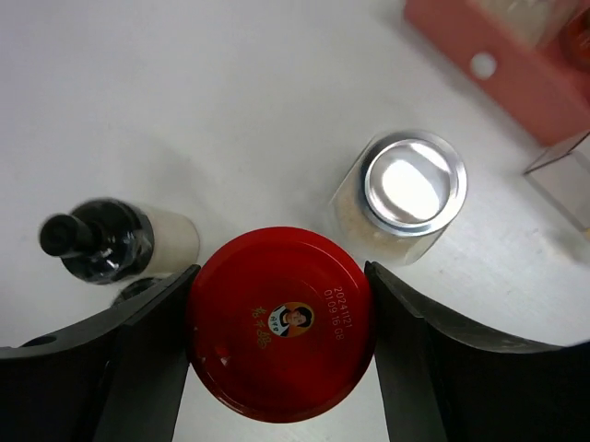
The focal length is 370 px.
Is the spot at (58, 52) nearer the camera than the spot at (298, 331), or is it the reverse?
Answer:
The spot at (298, 331).
distance from camera to the spot at (388, 25) (centimeters)? No need to be exact.
Answer:
34 centimetres.
How much farther than the spot at (105, 329) is the spot at (356, 50) from the camera (centimeters)? No need to be exact.
Answer:
26 centimetres.
What's the z-distance of the spot at (323, 327) from the camera (centimeters)? No need to be exact.
Answer:
12 centimetres.
Estimate how far the spot at (58, 52) lies from the spot at (323, 327) in the physical scene. In centimeters, please. No need to be exact.
Answer:
41 centimetres.
